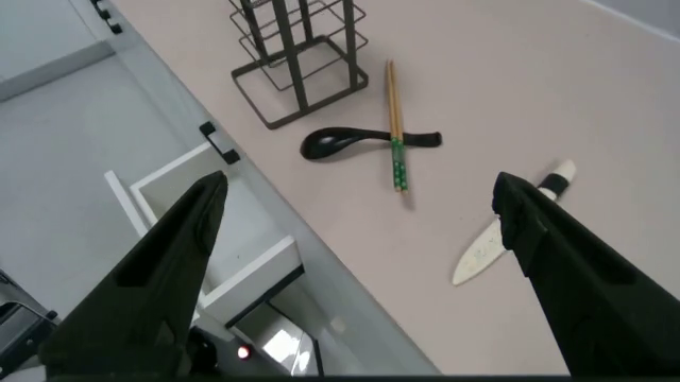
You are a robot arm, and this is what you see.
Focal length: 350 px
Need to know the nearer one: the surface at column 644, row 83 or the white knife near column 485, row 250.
white knife near column 485, row 250
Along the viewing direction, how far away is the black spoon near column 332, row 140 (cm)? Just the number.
37.1
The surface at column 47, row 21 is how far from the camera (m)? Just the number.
1.412
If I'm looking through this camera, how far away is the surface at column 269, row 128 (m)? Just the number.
0.396
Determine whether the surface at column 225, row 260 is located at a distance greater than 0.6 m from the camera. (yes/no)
Yes
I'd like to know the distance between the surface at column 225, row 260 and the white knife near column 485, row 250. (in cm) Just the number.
60.2
